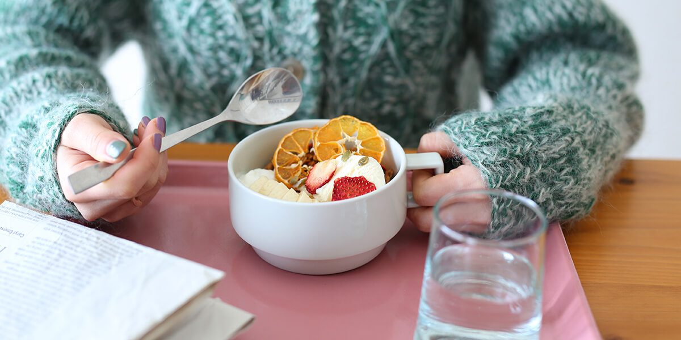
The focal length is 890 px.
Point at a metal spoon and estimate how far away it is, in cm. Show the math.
Position in the image: (242, 108)
Edge pixels: (71, 186), (299, 84)
Size in pixels = √((299 - 71)² + (186 - 84)²) = 250 px
Actual size ≈ 18.7 cm
Depth = focal length · actual size / size in pixels = 890 · 18.7 / 250 = 66.6 cm
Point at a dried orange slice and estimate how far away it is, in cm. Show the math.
Position in the image: (348, 139)
Edge pixels: (314, 137), (385, 140)
Size in pixels = √((385 - 314)² + (140 - 137)²) = 71 px
Actual size ≈ 5.0 cm
Depth = focal length · actual size / size in pixels = 890 · 5.0 / 71 = 62.7 cm
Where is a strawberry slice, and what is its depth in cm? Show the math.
Position in the image: (351, 187)
Edge pixels: (333, 190), (374, 184)
Size in pixels = √((374 - 333)² + (190 - 184)²) = 41 px
Actual size ≈ 2.7 cm
Depth = focal length · actual size / size in pixels = 890 · 2.7 / 41 = 58.6 cm
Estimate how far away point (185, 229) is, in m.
0.648
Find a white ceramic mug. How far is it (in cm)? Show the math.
Position in the image: (319, 221)
Edge pixels: (229, 208), (413, 204)
Size in pixels = √((413 - 229)² + (208 - 204)²) = 184 px
Actual size ≈ 11.9 cm
Depth = focal length · actual size / size in pixels = 890 · 11.9 / 184 = 57.6 cm
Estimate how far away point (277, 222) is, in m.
0.562
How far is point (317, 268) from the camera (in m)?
0.589
